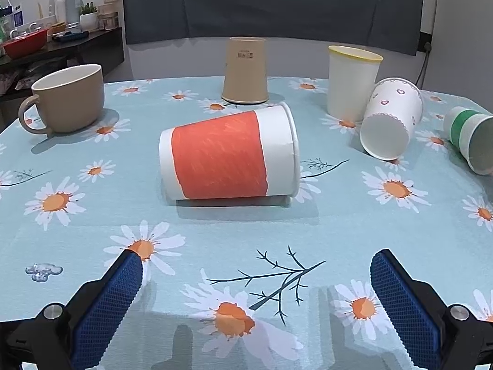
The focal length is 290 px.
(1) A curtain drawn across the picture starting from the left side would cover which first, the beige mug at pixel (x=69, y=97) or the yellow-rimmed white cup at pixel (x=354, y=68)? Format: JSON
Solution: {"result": "the beige mug"}
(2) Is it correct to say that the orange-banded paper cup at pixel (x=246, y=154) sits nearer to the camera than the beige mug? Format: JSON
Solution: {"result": "yes"}
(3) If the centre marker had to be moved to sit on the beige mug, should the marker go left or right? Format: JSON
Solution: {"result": "left"}
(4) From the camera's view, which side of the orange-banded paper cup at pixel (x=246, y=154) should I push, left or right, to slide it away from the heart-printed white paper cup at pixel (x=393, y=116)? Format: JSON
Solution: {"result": "right"}
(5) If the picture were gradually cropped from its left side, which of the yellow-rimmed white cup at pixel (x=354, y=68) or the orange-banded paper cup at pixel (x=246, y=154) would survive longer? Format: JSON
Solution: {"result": "the yellow-rimmed white cup"}
